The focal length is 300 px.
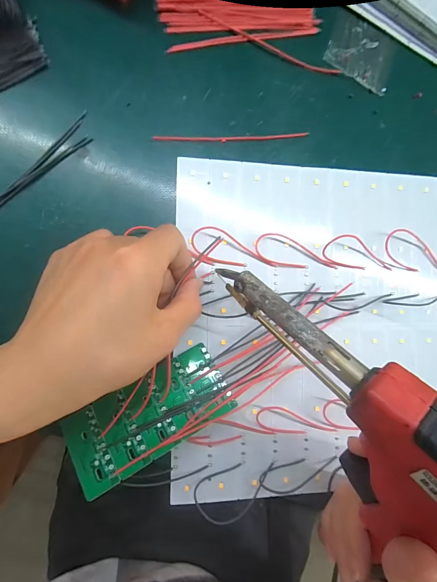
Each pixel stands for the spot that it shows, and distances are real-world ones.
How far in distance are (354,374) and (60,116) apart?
23.9 cm

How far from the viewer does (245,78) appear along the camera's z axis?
0.728 ft

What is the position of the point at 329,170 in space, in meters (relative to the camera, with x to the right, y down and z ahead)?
(0.084, -0.091, 0.227)

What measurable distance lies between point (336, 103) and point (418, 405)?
0.729 ft

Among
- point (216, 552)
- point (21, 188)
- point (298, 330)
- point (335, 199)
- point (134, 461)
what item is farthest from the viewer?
point (216, 552)

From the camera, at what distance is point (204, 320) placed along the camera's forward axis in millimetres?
209

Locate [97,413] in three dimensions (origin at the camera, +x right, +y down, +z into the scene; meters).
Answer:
(-0.075, 0.076, 0.187)

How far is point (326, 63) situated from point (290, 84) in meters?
0.034

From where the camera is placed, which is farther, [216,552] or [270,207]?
[216,552]

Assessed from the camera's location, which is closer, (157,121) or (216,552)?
(157,121)

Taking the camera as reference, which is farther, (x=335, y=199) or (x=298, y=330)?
(x=335, y=199)

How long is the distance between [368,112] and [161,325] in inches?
9.08

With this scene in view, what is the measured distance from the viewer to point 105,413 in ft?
0.613

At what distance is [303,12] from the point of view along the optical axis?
22.8 cm

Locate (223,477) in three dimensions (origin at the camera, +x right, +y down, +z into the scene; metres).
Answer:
(0.003, 0.127, 0.204)

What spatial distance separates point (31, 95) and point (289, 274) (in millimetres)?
213

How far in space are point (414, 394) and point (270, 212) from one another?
146 millimetres

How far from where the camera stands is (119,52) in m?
0.212

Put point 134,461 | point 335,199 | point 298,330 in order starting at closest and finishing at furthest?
point 298,330 < point 134,461 < point 335,199

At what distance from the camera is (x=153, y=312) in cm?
14.7

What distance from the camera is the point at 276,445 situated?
21.1 centimetres

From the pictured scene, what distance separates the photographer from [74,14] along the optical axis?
20.7 centimetres

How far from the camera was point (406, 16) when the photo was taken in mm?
233
